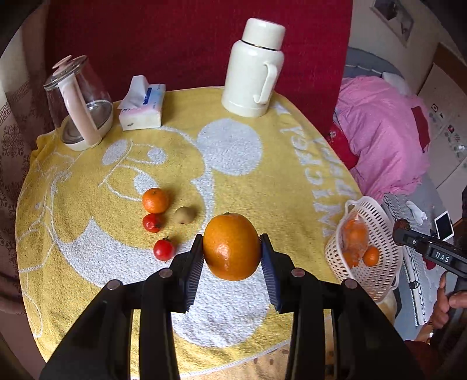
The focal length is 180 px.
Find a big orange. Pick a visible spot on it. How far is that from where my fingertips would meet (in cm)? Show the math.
Where the fingertips would meet: at (231, 240), depth ≈ 13.1 cm
Big orange: at (231, 242), depth ≈ 10.1 cm
Forward = object depth - fingertip depth = 10.1 - 13.1 = -3.0 cm
Right of the fingertips ≈ 0.0 cm
Down from the fingertips ≈ -0.7 cm
Total distance = √(forward² + right² + down²) = √((-3.0)² + 0.0² + (-0.7)²) = 3.1 cm
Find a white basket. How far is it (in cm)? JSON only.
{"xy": [381, 235], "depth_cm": 26.1}
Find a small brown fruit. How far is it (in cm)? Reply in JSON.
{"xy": [184, 215], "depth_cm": 24.7}
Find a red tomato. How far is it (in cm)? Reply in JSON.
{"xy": [164, 250], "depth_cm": 21.8}
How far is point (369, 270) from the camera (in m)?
0.255
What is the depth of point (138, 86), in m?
0.326
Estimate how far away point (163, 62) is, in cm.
61.2
